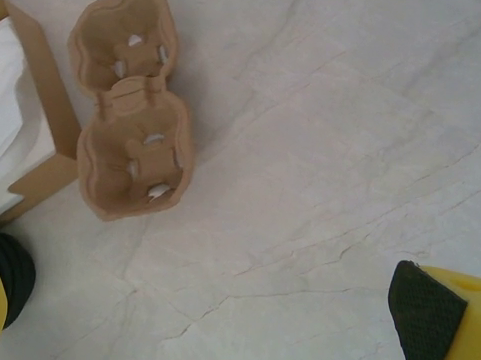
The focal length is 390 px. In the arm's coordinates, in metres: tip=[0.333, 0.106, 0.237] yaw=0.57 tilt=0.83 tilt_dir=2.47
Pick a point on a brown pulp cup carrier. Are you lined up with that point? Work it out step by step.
Brown pulp cup carrier: at (129, 120)
Spot straight below the gripper: (299, 273)
Gap right in the image: about -0.132 m
Gap up in the image: about 0.128 m
Image right, in the arm's axes = (cos(yaw), sin(yaw)) = (cos(0.57), sin(0.57)) = (0.842, 0.540)
Image up, in the arm's axes = (-sin(yaw), cos(yaw)) = (-0.540, 0.842)
Move = gap right * image right + gap up * image up = -0.132 * (0.842, 0.540) + 0.128 * (-0.540, 0.842) = (-0.180, 0.036) m
New position = tip + move = (0.333, 0.106) + (-0.180, 0.036) = (0.153, 0.142) m
Length of the move = sqrt((-0.180)^2 + 0.036^2) = 0.184 m
Lined up (within 0.02 m)? 0.184 >= 0.02, so no
